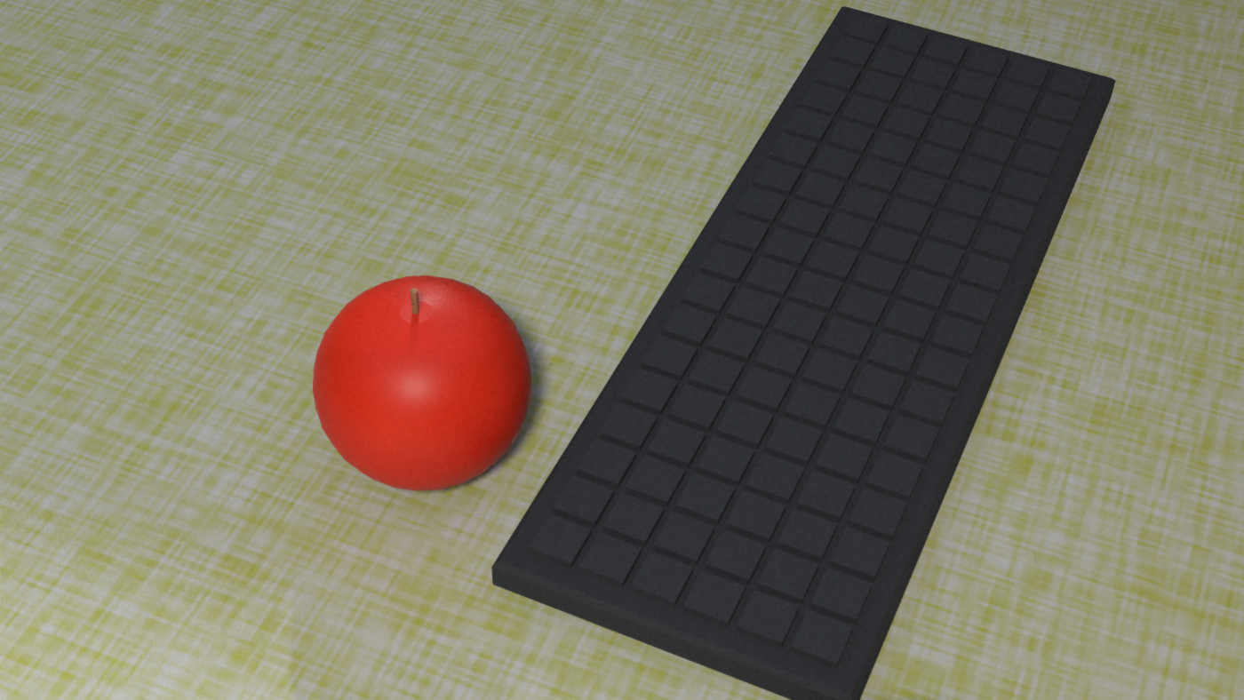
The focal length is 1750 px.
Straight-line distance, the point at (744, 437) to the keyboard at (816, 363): 1.8 inches.
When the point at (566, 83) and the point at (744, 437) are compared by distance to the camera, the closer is the point at (744, 437).
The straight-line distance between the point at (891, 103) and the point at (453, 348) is 10.7 inches.
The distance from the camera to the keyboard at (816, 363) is 25.8 inches.
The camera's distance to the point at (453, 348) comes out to 23.2 inches.
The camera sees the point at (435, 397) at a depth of 23.0 inches.
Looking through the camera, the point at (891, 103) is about 30.3 inches away.
